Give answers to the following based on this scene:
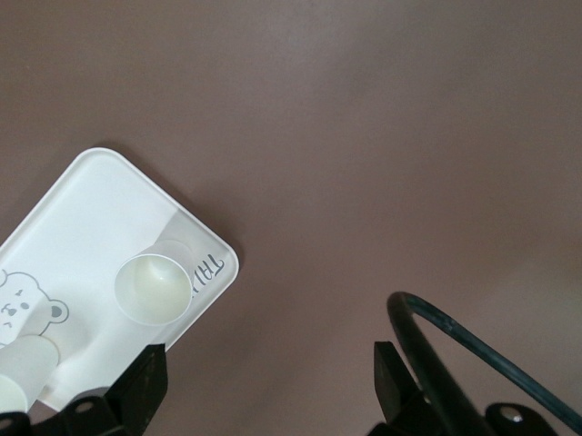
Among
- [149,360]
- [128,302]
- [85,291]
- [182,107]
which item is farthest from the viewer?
[85,291]

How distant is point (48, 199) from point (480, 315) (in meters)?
0.562

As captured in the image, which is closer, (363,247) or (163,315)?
(163,315)

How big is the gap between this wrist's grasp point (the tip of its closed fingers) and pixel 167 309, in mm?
237

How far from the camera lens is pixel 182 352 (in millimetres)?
452

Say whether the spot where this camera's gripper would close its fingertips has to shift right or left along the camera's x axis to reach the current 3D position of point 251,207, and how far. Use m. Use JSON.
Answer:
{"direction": "left", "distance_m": 0.038}

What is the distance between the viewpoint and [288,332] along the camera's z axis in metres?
0.462

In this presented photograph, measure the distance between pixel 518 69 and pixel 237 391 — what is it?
1.767 ft

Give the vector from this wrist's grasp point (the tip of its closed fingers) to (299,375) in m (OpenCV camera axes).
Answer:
(0.020, 0.154, 0.315)

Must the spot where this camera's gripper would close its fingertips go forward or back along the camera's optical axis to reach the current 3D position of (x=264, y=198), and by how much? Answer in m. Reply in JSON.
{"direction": "forward", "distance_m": 0.252}

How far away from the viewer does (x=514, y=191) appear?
0.448 m

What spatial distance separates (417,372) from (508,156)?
1.412 feet

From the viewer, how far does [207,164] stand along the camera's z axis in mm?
400

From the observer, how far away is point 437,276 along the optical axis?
1.529 ft

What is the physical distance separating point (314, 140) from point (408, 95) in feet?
0.398

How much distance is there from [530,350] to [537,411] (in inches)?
3.94

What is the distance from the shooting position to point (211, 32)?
36.7 cm

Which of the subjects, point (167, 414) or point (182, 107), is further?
point (167, 414)

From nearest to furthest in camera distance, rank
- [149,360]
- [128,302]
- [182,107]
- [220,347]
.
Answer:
[149,360] < [128,302] < [182,107] < [220,347]

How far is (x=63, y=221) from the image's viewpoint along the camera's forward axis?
1.290ft

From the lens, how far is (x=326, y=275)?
448mm

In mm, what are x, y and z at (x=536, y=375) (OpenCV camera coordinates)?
(364, 234, 522)

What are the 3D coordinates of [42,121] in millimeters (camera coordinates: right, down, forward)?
(-266, -104, 369)

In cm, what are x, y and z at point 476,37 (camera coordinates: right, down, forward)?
(20.9, -20.8, 39.8)

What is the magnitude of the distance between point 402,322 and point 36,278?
0.441m

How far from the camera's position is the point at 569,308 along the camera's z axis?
0.502 m

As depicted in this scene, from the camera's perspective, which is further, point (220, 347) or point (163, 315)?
point (220, 347)
